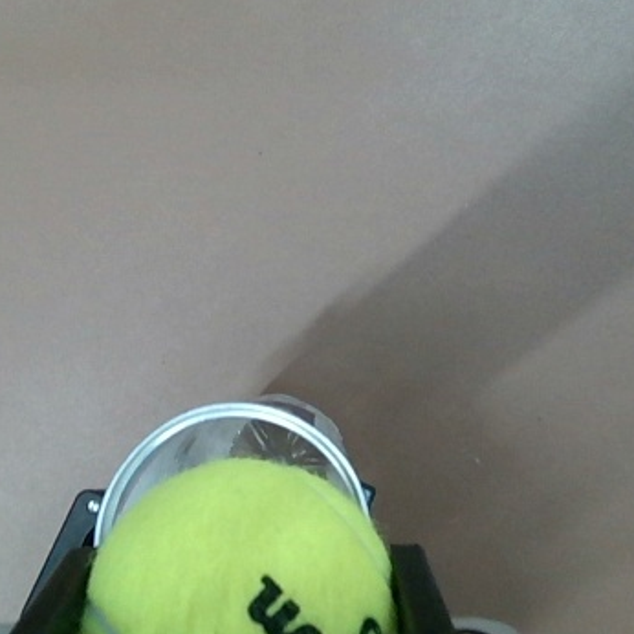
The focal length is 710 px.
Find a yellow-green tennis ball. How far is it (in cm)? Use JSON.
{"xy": [240, 625], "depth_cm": 11.5}
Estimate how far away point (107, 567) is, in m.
0.130
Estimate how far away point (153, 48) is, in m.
0.376
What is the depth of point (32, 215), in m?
0.398
